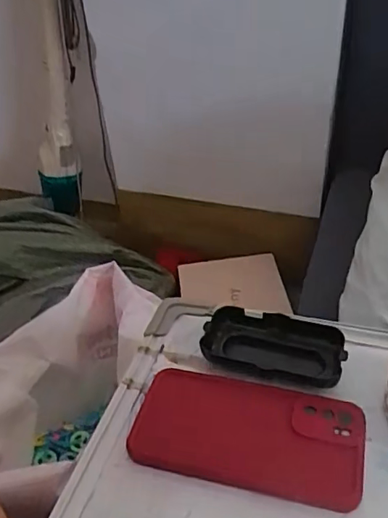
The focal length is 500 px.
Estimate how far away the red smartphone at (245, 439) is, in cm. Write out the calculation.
Opposite edges: (139, 407), (364, 462)
Real span across the view ≈ 16.5 cm
Span in pixels = √((364 - 139)² + (462 - 407)²) = 232 px
Distance = focal length · real span / span in pixels = 500 · 16.5 / 232 = 35.6 cm
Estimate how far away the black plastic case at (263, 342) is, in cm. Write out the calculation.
Opposite edges: (202, 327), (346, 360)
Real span across the view ≈ 11.8 cm
Span in pixels = √((346 - 202)² + (360 - 327)²) = 148 px
Distance = focal length · real span / span in pixels = 500 · 11.8 / 148 = 39.9 cm
